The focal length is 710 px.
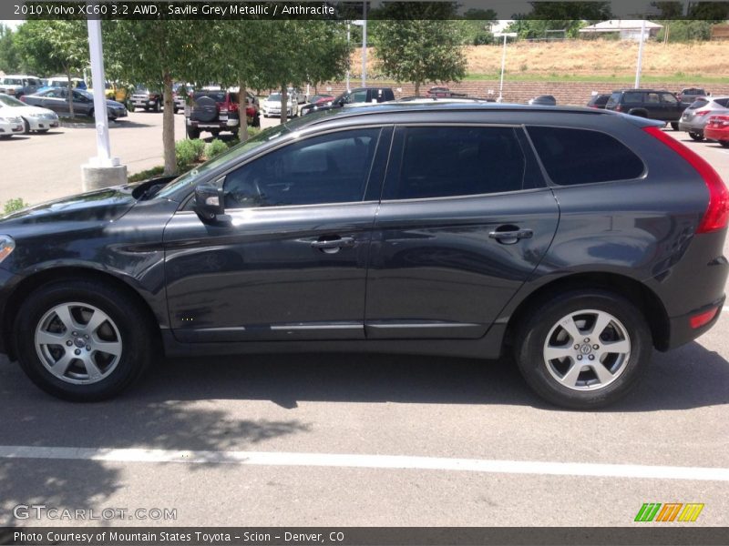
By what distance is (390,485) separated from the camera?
11.6 feet

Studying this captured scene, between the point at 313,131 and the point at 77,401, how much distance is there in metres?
2.24

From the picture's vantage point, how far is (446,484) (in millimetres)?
3557

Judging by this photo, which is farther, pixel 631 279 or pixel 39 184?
pixel 39 184

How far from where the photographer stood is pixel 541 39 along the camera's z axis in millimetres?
73375

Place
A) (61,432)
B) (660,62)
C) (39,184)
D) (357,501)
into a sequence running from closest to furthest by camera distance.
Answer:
(357,501) → (61,432) → (39,184) → (660,62)

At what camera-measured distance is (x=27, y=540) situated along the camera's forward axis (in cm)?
310

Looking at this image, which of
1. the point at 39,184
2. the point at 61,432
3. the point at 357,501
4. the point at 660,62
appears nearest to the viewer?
the point at 357,501

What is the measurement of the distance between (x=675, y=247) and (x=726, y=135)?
20.9 meters

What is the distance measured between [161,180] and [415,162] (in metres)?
2.15

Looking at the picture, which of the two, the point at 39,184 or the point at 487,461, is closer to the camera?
the point at 487,461

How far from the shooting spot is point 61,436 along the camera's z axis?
13.1 feet

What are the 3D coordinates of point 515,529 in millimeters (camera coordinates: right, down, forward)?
(683, 1162, 3199)

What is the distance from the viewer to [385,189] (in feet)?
14.1

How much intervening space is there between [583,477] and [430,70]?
34969 mm

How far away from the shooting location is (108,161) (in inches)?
421

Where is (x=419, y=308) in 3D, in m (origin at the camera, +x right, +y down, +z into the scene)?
(0.34, 0.22, 4.29)

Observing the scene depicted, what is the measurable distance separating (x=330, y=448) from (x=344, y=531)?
2.50 ft

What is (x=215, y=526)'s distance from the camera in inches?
126

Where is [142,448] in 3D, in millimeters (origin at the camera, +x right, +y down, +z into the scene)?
(-1218, 963, 3879)

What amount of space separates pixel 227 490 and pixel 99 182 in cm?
819

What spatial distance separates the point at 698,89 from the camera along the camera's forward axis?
38.6 meters

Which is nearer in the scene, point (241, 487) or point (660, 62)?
point (241, 487)
